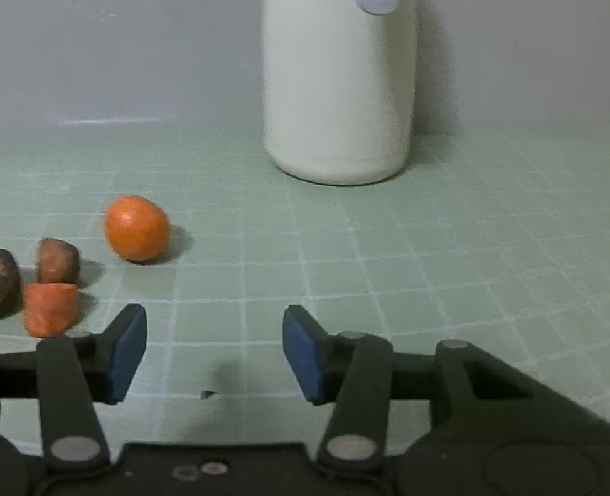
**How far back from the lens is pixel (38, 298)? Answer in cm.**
I'd estimate 21.2 centimetres.

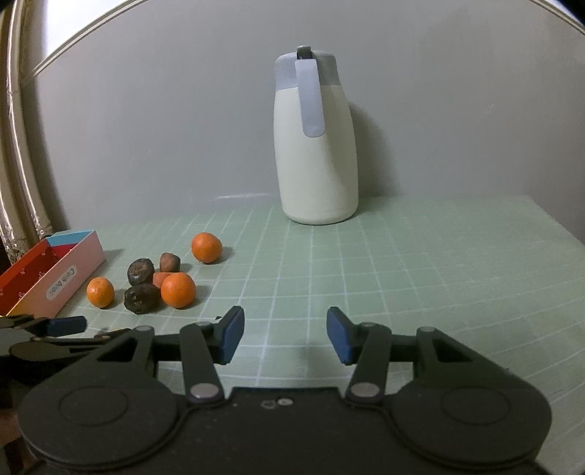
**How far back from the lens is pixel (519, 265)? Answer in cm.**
I'd estimate 24.9 centimetres.

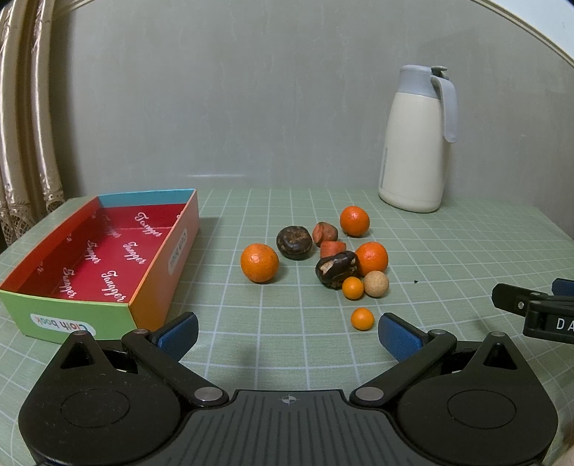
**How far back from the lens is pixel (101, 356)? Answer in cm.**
I'd estimate 6.5 centimetres.

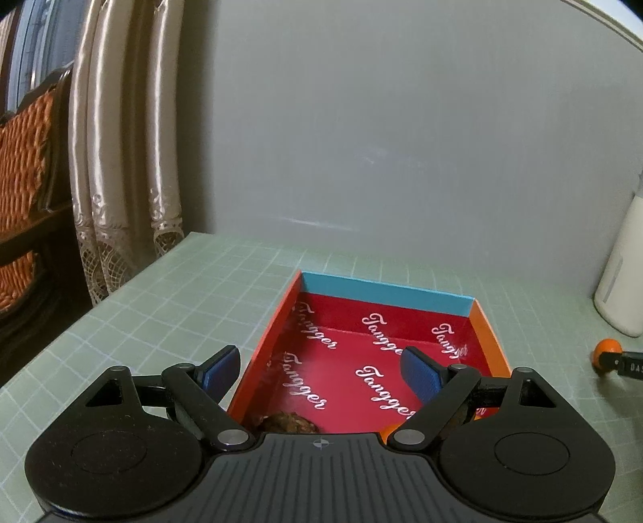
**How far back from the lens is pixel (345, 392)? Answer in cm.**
I'd estimate 21.7 centimetres.

